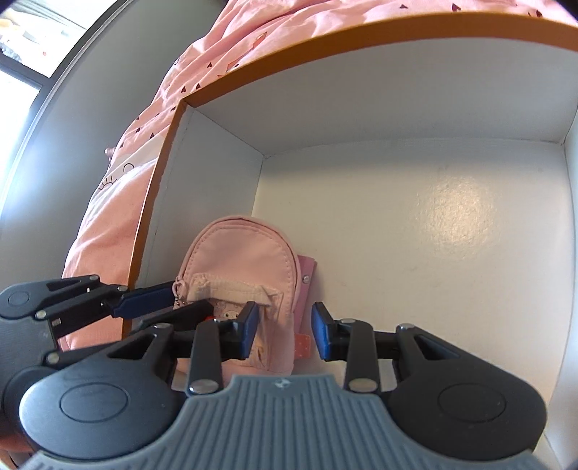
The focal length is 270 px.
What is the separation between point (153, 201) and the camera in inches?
5.55

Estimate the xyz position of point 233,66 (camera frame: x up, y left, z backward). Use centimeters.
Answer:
(25.9, 7.5, -33.0)

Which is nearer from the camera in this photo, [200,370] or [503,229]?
[200,370]

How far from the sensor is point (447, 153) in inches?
5.97

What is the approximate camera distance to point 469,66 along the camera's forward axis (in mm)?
82

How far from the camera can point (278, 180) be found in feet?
0.712

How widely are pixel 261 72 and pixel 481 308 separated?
18.4cm

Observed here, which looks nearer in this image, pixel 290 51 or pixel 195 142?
pixel 290 51

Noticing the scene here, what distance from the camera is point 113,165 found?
14.55 inches

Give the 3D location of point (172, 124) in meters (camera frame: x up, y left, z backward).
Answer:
(0.073, 0.069, -0.144)

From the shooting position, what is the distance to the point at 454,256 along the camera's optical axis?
14.5 centimetres

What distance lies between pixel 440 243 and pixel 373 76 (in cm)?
10.8

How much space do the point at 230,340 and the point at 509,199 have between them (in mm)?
178

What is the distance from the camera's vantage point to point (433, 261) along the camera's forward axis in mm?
153

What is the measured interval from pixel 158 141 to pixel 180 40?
1384mm

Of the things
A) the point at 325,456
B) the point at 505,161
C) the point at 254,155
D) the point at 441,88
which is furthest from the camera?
the point at 254,155

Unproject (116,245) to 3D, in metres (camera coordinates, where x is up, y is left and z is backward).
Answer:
(-0.002, 0.176, -0.243)

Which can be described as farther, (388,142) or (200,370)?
(388,142)

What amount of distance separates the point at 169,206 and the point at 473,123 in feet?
0.618

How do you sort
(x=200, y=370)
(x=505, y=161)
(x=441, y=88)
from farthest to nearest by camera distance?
(x=505, y=161)
(x=441, y=88)
(x=200, y=370)

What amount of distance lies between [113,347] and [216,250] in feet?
0.268

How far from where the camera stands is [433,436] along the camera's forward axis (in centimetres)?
3.8

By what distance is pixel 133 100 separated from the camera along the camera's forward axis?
1.078 meters
